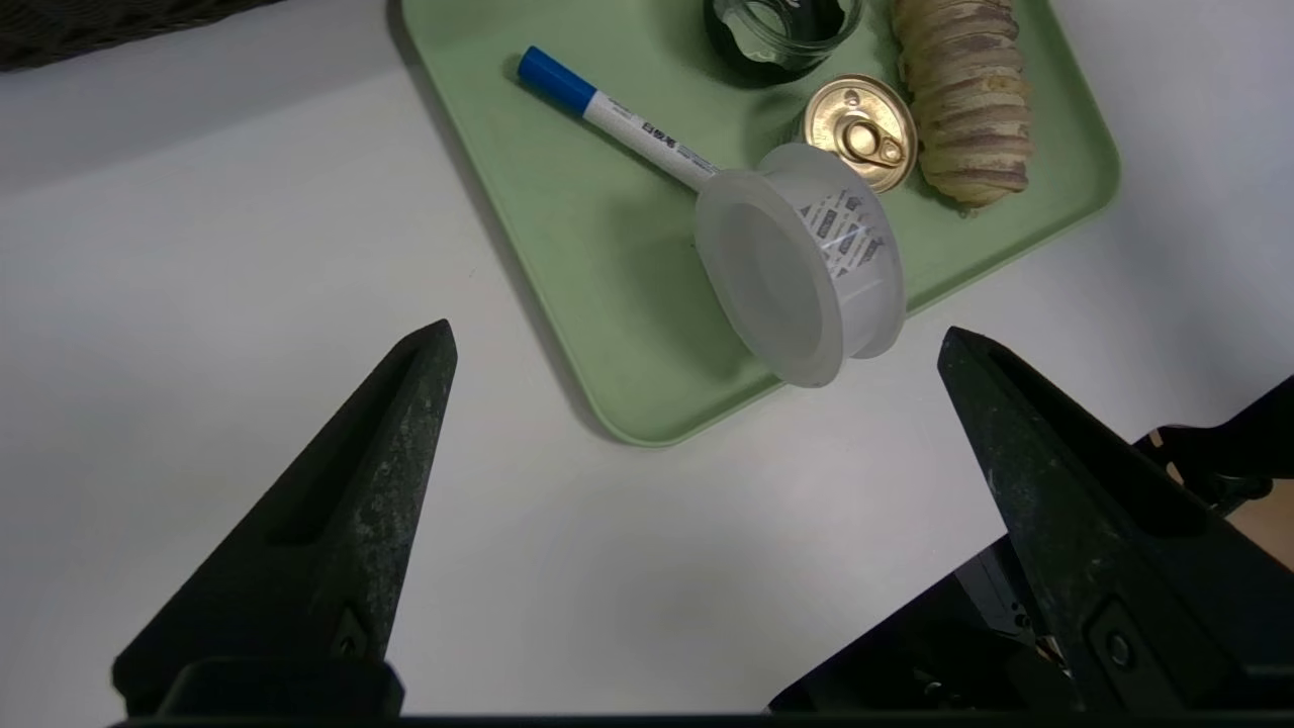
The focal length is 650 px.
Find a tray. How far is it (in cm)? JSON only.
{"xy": [594, 213], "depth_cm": 33.2}
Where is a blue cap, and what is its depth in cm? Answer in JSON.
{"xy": [541, 72], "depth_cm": 31.6}
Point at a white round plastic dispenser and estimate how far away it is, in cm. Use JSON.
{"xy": [797, 249], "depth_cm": 26.3}
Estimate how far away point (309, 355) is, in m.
0.293
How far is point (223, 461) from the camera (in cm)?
27.9
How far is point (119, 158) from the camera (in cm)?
28.1
